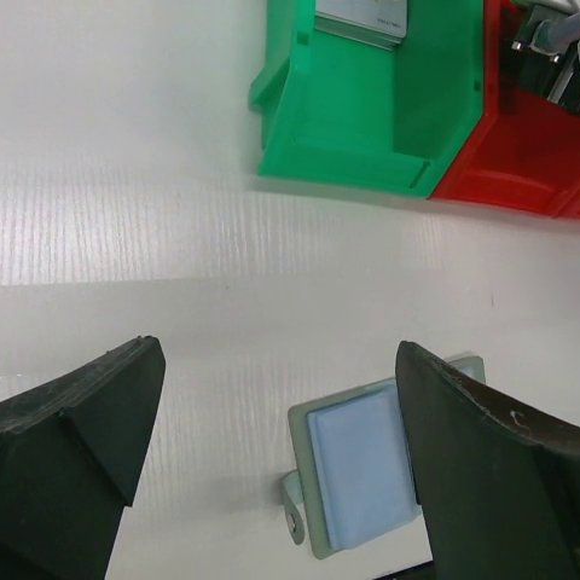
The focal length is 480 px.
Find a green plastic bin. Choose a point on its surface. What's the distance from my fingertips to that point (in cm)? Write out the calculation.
Where the fingertips would meet: pixel (278, 346), depth ≈ 15.0 cm
Green plastic bin: pixel (361, 115), depth ≈ 32.7 cm
Forward = object depth - fingertip depth = 32.7 - 15.0 = 17.7 cm
Right of the fingertips ≈ 5.3 cm
Down from the fingertips ≈ -14.1 cm
Straight-line distance = √(forward² + right² + down²) = √(17.7² + 5.3² + (-14.1)²) = 23.2 cm
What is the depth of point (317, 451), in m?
0.310
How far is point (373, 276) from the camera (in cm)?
33.3
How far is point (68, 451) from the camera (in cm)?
8.9
